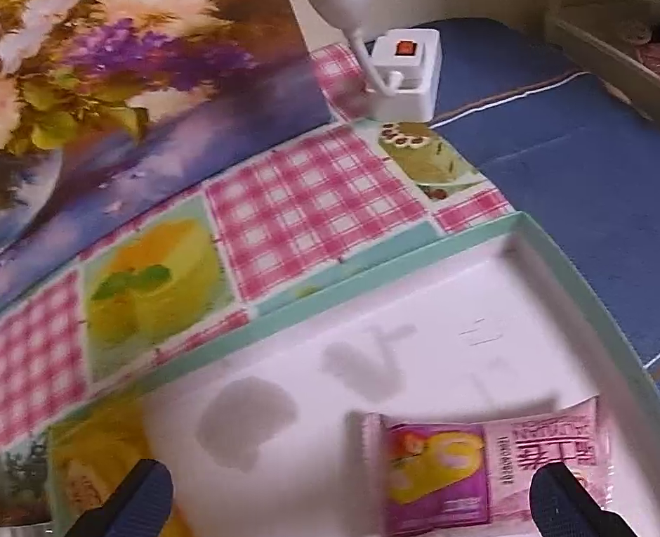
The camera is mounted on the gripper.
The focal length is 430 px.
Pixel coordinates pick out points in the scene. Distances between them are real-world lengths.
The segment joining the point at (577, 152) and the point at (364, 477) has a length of 25.8cm.
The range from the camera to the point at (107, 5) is 23.0cm.
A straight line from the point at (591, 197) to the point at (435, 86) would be 15.1cm long.
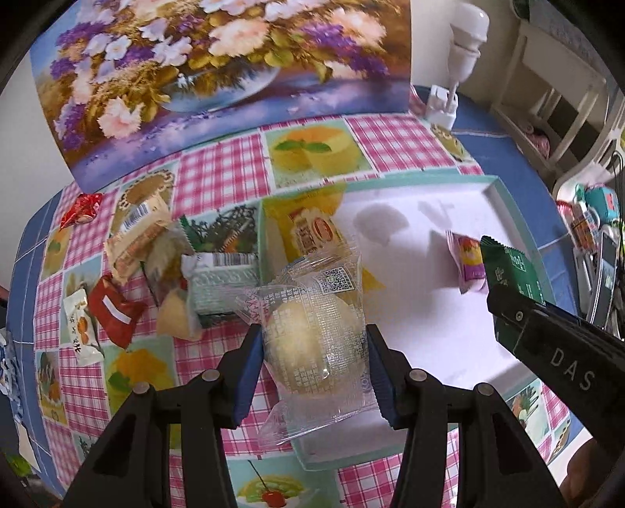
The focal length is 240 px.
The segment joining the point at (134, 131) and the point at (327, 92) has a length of 28.9cm.
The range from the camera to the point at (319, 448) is 15.5cm.
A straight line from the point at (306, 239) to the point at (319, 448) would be 16.9cm long.
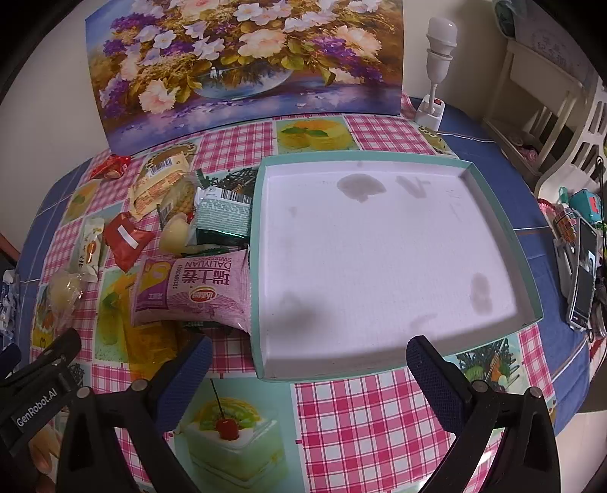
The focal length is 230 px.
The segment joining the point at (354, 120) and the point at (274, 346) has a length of 36.6cm.
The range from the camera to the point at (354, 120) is 33.4cm.
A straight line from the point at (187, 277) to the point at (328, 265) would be 12.3cm long.
